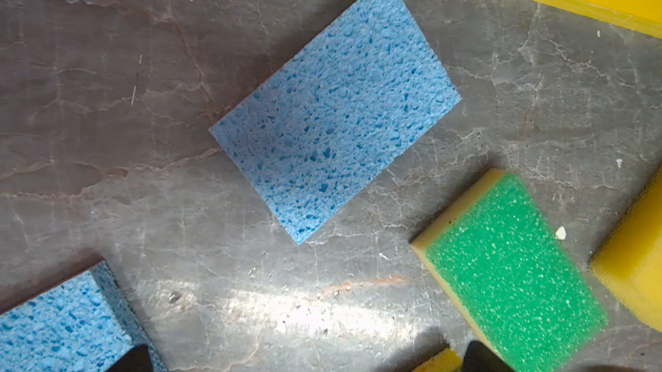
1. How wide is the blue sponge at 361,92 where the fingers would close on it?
0.073m.
